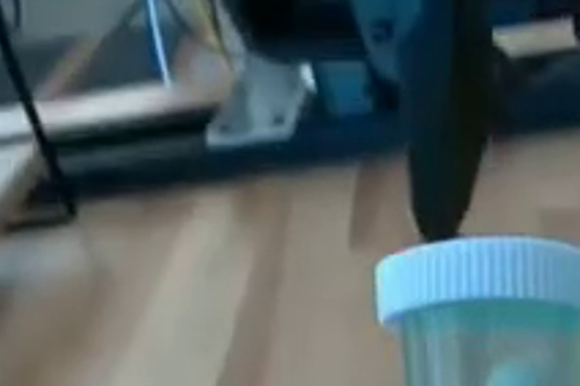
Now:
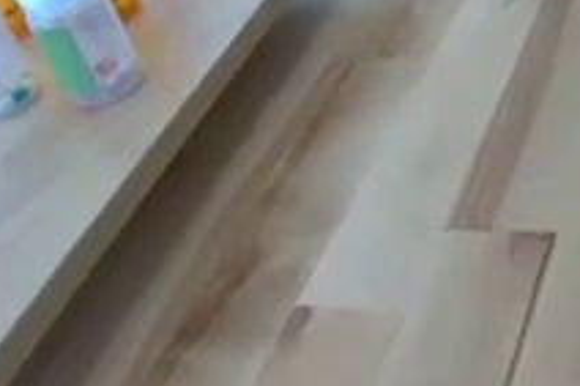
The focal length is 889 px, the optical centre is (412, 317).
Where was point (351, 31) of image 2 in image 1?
[34, 323]
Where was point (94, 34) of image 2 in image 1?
out of view
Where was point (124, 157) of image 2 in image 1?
out of view
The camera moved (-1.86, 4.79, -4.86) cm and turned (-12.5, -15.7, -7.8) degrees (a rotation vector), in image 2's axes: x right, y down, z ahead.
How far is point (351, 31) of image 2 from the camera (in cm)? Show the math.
Same point in image 1: (34, 323)
Lens distortion: small
Without the rotation = (34, 323) rotated by (12.5, 15.7, 7.8) degrees = (307, 99)
Shift in y = 99 - 31 = 68 px
Pixels from centre = 99 - 317 = -218 px
Depth = (focal length * move down - pixels from centre * move ahead) / shift = (889 * 4.79 - (-218) * (-4.86)) / 68 = (4258.31 - 1059.48) / 68 = 3198.83 / 68 = 47.0 cm
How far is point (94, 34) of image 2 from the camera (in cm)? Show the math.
Same point in image 1: out of view, so can't triangulate
Depth ≈ 35.5 cm
